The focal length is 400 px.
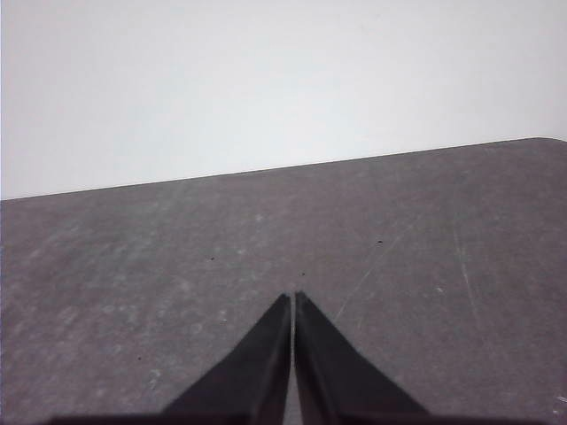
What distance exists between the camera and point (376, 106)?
0.73 meters

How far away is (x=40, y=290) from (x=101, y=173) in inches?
12.85

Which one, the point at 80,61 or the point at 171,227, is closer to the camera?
the point at 171,227

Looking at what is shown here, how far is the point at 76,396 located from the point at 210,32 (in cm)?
56.0

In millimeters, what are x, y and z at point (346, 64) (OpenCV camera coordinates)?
(96, -254, 693)

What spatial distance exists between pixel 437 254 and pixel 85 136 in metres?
0.66

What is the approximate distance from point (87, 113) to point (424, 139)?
62.7 cm

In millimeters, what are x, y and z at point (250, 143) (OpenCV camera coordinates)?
(-78, -129, 763)

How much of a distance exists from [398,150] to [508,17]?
10.80 inches

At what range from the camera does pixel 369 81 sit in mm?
706

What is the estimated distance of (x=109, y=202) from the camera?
0.74 m

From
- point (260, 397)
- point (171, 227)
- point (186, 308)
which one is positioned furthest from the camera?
point (171, 227)

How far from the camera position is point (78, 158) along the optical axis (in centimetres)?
78.2

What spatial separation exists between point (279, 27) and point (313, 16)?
5.8cm

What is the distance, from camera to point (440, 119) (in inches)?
29.00

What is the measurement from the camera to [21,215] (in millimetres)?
741

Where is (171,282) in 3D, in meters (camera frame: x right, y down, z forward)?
(-0.151, 0.090, 0.505)

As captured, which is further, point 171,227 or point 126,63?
point 126,63

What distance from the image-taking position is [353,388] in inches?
2.89

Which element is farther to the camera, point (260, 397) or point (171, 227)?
point (171, 227)

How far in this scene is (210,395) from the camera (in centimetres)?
7.1

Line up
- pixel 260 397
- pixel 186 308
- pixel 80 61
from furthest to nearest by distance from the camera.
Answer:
pixel 80 61
pixel 186 308
pixel 260 397

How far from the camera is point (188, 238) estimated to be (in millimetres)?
595
